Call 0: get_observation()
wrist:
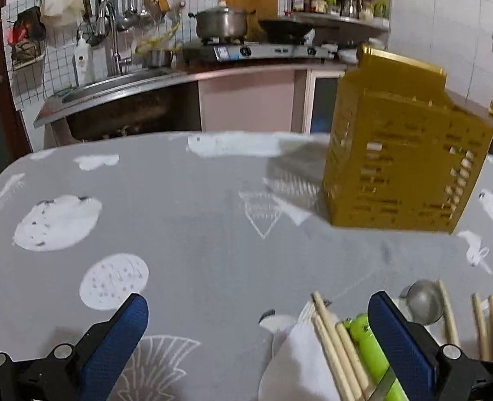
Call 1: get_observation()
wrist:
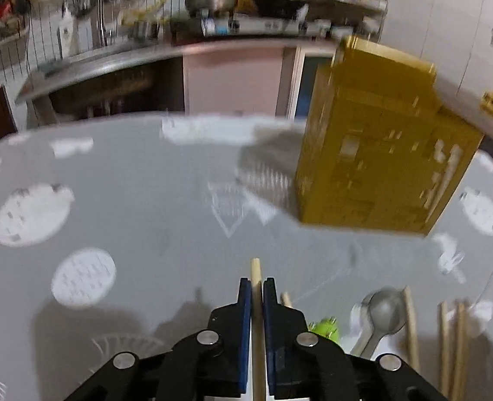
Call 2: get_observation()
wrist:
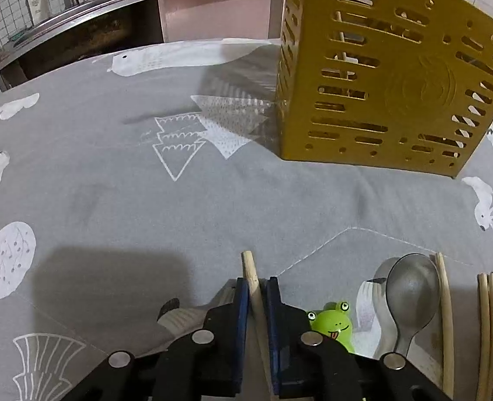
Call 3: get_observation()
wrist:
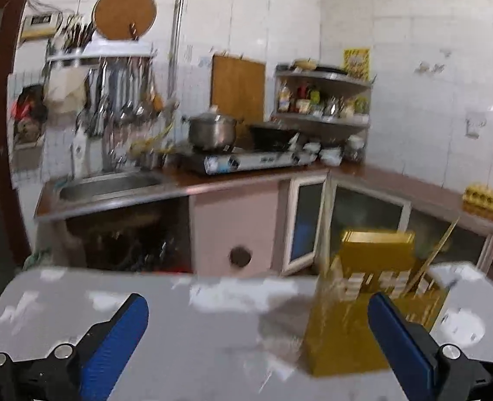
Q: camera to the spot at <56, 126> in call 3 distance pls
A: About 42.6 inches.
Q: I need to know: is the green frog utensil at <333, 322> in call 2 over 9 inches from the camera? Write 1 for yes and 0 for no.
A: 0
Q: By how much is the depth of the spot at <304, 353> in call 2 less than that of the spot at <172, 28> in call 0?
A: 44.8 inches.
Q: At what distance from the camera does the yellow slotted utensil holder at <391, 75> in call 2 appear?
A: About 4.5 inches.
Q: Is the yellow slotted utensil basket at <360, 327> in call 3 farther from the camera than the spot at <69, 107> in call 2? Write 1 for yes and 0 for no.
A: 1
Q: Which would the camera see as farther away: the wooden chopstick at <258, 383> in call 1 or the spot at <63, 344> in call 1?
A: The spot at <63, 344> in call 1.
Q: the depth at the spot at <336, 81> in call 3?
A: About 70.6 inches.
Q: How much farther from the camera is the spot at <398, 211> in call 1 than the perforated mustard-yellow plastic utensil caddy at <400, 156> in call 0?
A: 1.2 inches.
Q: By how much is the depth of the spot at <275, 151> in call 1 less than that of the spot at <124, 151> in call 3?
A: 38.6 inches.
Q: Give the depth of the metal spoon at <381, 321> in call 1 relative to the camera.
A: About 6.7 inches.
